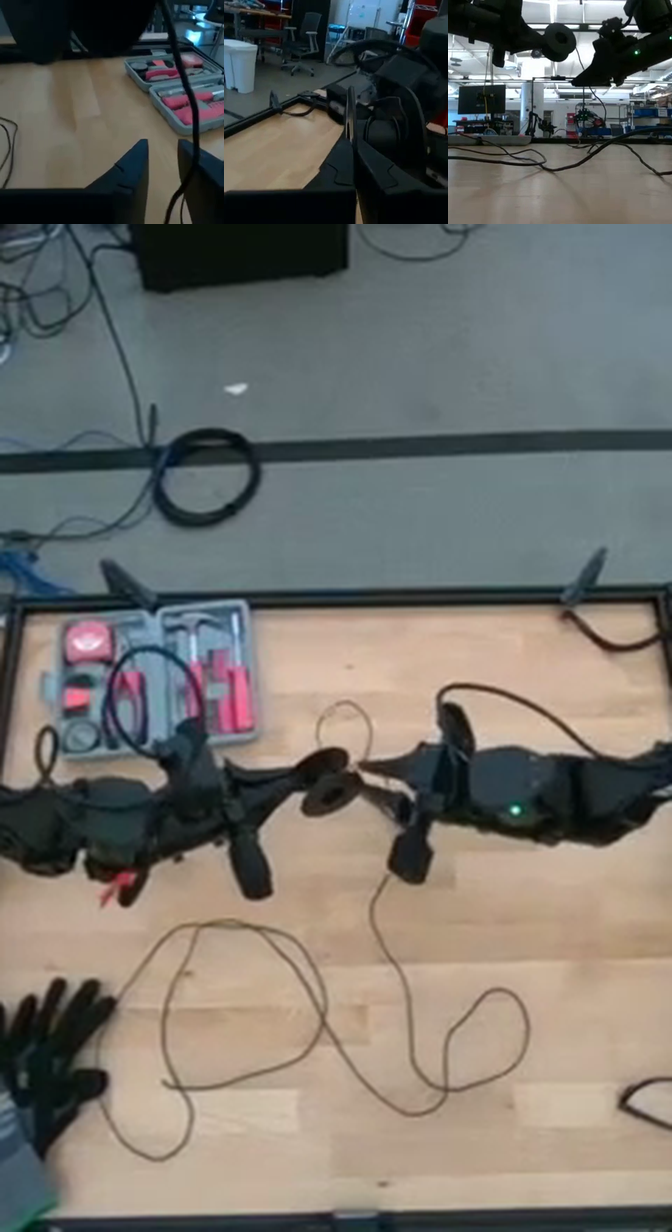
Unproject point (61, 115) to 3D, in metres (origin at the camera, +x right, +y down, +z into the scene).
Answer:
(-0.081, 0.006, 0.350)

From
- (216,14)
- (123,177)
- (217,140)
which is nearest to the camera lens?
(123,177)

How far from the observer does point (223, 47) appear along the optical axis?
274.8cm

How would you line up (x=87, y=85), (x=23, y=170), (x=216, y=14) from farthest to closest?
(x=216, y=14), (x=87, y=85), (x=23, y=170)

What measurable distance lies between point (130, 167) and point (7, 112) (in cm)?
33.6

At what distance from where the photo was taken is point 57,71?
469 millimetres

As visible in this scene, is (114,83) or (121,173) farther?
(114,83)

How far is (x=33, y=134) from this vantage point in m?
0.316

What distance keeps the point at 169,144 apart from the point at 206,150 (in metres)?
0.057

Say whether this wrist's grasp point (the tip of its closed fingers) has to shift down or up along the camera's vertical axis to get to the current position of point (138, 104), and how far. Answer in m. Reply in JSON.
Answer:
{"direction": "up", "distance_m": 0.032}

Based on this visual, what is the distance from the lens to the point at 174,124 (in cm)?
30.3

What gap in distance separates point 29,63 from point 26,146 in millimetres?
265

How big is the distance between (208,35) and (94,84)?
3.324 m

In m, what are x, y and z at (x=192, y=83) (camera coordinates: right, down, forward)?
(0.162, -0.058, 0.389)

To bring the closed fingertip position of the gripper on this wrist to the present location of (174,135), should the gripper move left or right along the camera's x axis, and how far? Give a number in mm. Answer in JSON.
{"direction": "right", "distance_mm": 70}

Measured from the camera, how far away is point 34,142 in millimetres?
303

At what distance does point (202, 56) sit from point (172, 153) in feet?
1.158

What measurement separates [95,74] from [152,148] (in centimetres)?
23.9

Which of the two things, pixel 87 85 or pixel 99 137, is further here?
pixel 87 85

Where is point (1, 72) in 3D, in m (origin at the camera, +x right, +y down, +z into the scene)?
(-0.228, -0.083, 0.465)

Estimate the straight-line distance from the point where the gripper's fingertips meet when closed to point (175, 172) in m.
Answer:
0.169

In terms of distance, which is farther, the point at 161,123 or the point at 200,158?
the point at 161,123

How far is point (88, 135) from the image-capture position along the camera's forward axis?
0.312 meters

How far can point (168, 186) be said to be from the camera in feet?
0.782

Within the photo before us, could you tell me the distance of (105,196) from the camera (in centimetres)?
3.5

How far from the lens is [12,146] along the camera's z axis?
0.978ft

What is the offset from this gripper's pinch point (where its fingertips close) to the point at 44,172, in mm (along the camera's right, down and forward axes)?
(-109, 55, 157)
